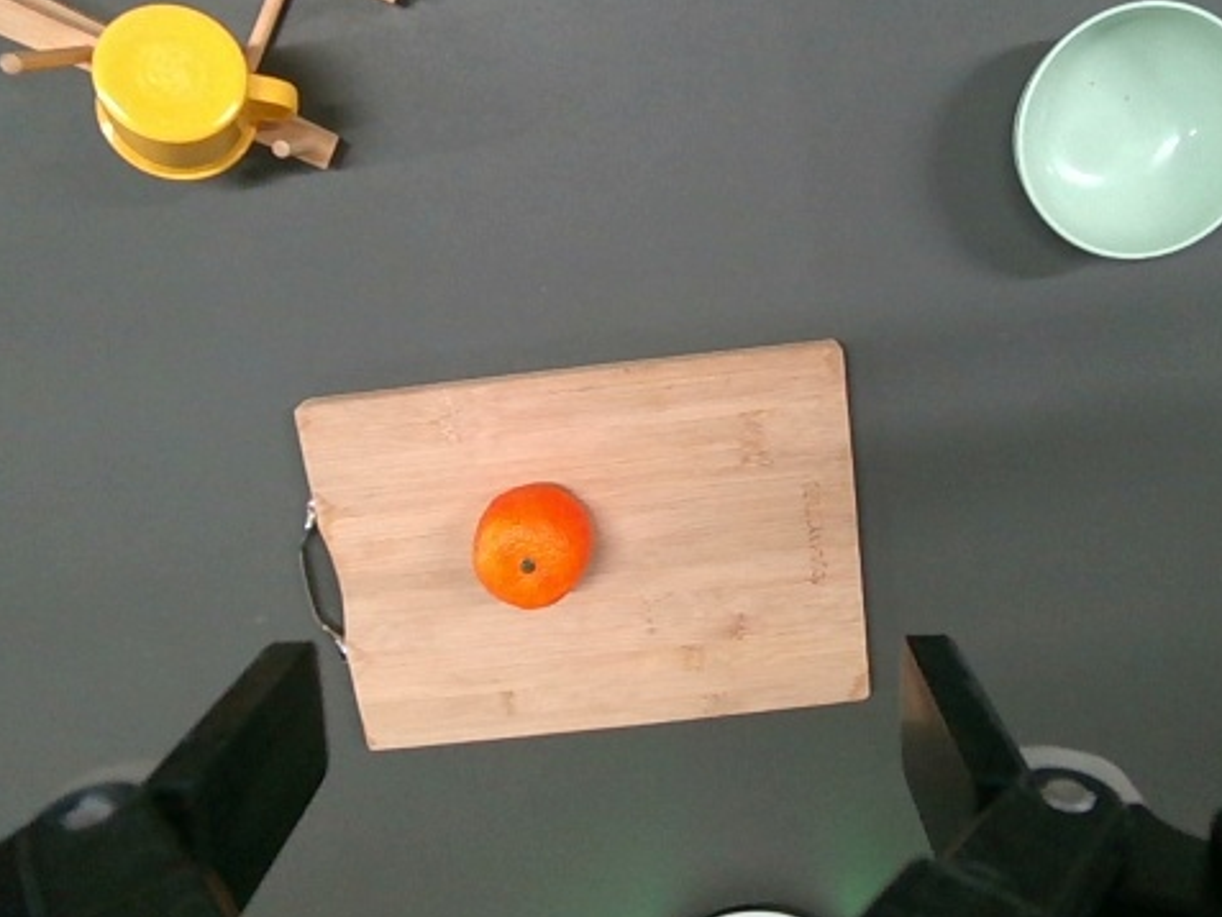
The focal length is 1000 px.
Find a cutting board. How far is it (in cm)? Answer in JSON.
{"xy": [718, 600], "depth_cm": 61.9}
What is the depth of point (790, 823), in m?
0.67
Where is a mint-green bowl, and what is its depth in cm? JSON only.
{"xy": [1141, 131], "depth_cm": 55.8}
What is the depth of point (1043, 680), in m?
0.64
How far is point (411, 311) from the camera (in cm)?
59.1
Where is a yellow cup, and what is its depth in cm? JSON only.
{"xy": [185, 101], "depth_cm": 46.3}
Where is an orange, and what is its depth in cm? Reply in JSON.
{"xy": [531, 546], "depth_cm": 55.2}
